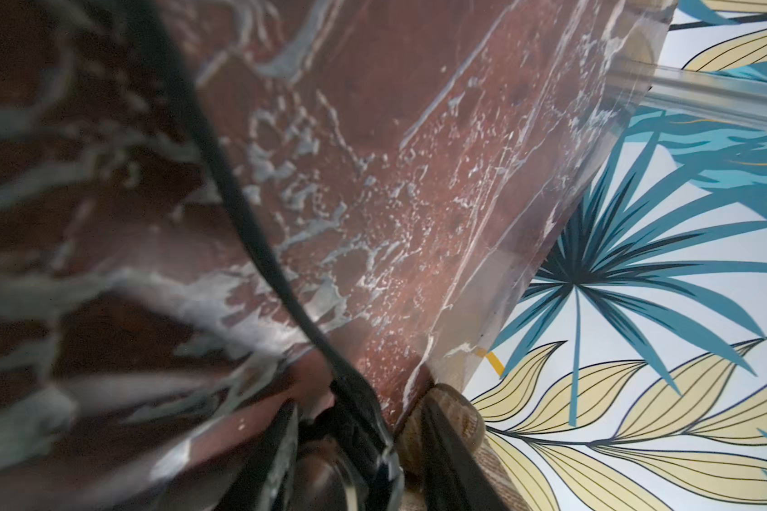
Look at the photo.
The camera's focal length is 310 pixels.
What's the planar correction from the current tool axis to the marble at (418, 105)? 1.6 cm right and 8.1 cm up.
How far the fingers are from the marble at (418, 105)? Approximately 8.6 cm.
